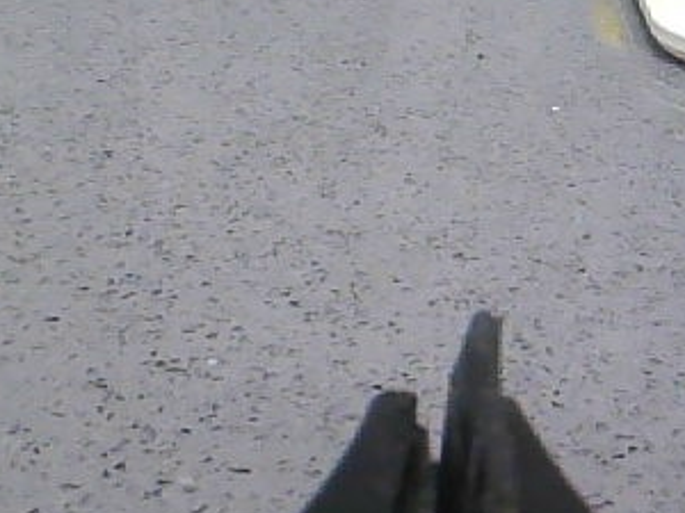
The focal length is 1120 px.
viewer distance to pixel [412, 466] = 108 mm
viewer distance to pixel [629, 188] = 342 mm
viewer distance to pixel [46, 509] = 211 mm
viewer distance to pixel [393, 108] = 386 mm
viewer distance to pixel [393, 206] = 322 mm
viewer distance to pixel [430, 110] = 386 mm
